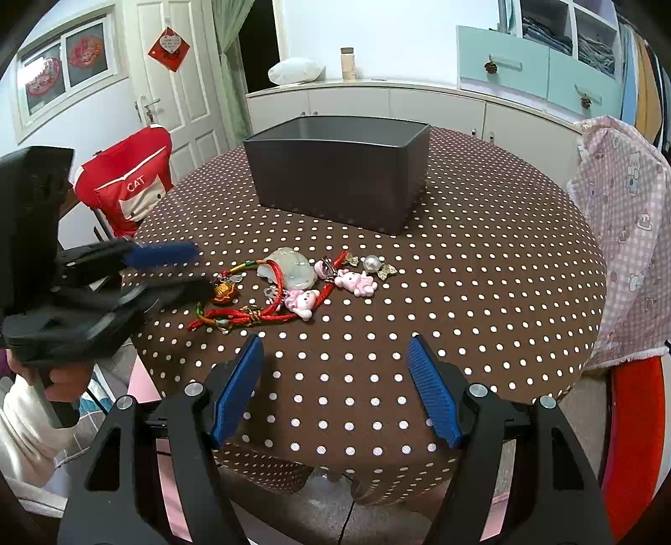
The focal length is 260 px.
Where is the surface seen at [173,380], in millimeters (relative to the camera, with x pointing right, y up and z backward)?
(-91, -60, -116)

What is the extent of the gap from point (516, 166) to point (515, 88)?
29.89 inches

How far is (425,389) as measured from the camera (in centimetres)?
9.0

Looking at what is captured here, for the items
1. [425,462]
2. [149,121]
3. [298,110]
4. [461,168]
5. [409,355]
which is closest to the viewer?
[425,462]

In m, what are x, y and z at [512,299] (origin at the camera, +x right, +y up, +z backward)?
(0.113, -0.017, -0.136)

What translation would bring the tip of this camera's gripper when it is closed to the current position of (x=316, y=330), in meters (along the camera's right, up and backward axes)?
(-0.011, 0.006, -0.007)

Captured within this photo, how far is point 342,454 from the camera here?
90 millimetres

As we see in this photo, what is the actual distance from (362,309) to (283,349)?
49 mm

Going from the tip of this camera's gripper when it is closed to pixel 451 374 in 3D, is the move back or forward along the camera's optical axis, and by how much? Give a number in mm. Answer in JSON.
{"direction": "back", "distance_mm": 47}

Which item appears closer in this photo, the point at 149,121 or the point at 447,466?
the point at 447,466

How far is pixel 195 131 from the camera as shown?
162.2 cm

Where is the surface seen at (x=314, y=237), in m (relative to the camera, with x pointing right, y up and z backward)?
(-0.015, 0.027, -0.195)

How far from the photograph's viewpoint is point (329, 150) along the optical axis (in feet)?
0.534

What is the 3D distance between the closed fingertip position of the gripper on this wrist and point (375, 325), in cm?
2.3

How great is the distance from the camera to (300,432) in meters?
0.098

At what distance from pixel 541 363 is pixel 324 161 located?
189 millimetres

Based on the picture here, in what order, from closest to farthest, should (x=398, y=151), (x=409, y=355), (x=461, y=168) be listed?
(x=409, y=355)
(x=398, y=151)
(x=461, y=168)

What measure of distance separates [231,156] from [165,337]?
34.9 centimetres

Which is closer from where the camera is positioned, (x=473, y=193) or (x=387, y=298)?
(x=387, y=298)

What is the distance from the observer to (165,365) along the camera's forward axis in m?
0.123

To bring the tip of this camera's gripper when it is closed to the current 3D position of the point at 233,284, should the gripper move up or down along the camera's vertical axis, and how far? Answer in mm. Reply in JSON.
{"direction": "up", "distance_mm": 29}

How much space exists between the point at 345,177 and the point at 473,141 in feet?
1.113

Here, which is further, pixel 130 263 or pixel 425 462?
pixel 130 263

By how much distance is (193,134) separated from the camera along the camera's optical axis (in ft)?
5.293

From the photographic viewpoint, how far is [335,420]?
101 millimetres

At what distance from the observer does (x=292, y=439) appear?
0.314 feet

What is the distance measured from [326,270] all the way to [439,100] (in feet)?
3.094
